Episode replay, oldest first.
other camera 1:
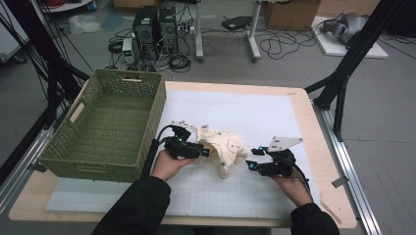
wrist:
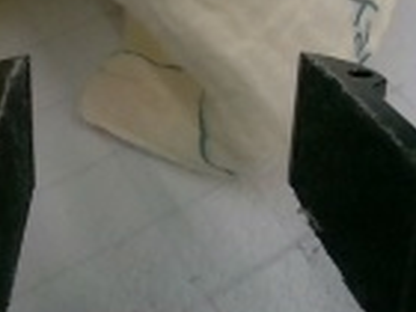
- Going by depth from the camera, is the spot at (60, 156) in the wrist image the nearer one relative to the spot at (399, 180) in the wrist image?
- nope
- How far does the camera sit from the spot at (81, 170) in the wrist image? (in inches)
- 6.0 in
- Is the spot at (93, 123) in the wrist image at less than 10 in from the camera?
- yep
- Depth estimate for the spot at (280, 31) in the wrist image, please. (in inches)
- 5.2 in
